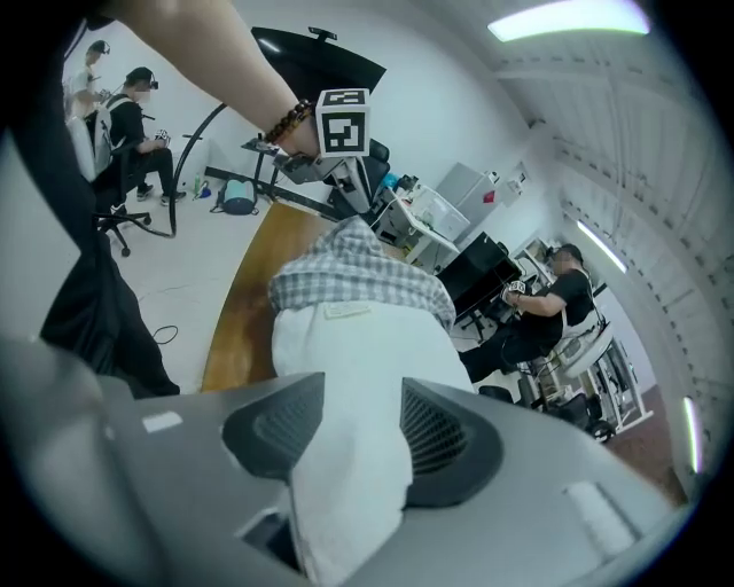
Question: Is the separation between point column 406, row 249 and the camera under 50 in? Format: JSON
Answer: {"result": false}

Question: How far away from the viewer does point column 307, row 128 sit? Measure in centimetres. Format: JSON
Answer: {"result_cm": 18.0}

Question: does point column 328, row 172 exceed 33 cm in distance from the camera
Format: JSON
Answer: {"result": false}

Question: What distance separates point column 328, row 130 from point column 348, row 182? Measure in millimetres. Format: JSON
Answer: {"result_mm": 89}

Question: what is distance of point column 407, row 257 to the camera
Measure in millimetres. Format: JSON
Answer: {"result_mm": 1628}

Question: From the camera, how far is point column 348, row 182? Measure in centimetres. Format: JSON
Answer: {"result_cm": 25.1}

